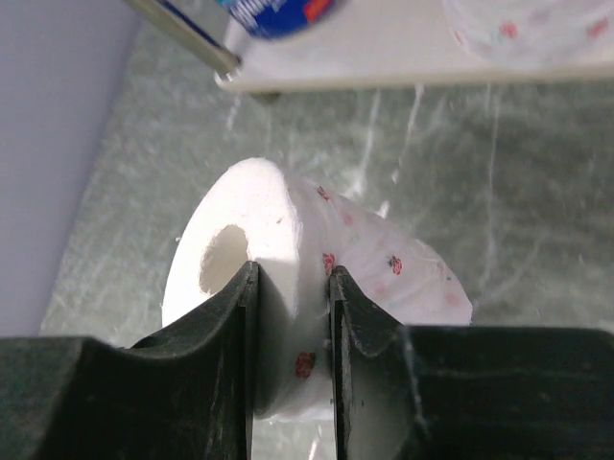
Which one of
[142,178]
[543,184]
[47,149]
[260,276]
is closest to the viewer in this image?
[260,276]

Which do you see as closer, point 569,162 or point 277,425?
point 569,162

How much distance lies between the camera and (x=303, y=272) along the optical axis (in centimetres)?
12.5

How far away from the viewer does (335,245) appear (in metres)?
0.143

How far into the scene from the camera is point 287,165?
15.65 inches

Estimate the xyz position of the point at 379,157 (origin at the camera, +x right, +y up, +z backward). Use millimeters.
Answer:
(60, 64, -345)

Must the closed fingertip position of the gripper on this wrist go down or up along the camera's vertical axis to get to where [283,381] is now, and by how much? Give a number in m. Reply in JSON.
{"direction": "down", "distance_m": 0.032}

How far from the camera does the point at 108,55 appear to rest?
1.976 feet

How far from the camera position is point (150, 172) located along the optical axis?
519 mm

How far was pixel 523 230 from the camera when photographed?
275 millimetres

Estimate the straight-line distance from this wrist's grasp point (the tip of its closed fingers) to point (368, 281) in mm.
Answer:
27

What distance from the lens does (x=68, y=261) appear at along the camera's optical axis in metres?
0.585

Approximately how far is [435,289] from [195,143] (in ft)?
1.266

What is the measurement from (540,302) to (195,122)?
0.432m

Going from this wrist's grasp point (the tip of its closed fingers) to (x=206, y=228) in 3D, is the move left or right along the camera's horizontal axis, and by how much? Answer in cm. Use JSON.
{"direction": "left", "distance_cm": 4.8}

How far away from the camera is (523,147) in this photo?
0.285 m

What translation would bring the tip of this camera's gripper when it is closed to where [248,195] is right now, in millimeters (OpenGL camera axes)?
(-25, 31, -11)

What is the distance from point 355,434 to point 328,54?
305 millimetres

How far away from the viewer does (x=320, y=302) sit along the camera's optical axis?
12.7cm

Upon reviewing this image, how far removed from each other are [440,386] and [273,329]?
9.2cm

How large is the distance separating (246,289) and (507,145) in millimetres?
261

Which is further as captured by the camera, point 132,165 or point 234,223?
point 132,165

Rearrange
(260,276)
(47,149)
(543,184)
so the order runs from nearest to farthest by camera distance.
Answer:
1. (260,276)
2. (543,184)
3. (47,149)

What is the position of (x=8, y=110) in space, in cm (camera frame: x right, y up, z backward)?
(-42.2, 16.1, -51.5)

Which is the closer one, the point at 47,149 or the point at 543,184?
the point at 543,184

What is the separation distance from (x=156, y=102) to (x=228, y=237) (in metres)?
0.458

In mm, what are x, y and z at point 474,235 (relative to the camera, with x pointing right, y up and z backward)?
(124, -6, -291)
